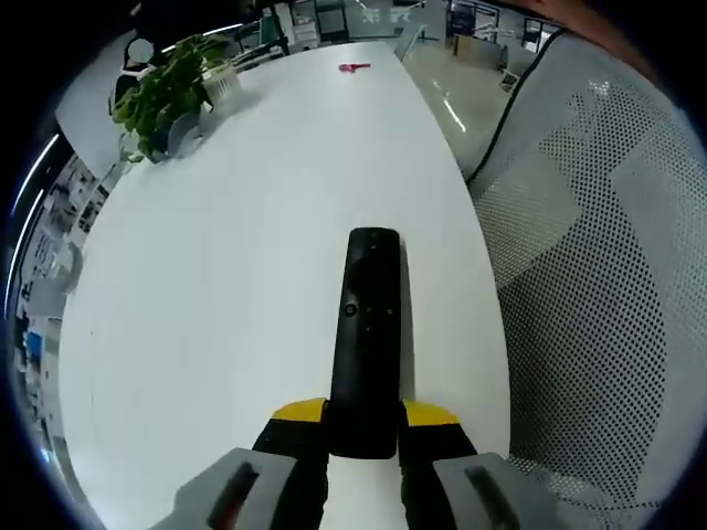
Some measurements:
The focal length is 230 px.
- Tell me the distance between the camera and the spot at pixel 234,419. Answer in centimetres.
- about 14 centimetres
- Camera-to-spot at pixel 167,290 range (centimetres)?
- about 19 centimetres
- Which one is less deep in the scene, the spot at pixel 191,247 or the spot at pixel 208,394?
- the spot at pixel 208,394
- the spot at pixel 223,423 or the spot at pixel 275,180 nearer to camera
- the spot at pixel 223,423
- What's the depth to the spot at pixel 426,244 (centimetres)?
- about 18 centimetres
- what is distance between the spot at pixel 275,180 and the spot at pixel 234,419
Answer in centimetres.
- about 24 centimetres
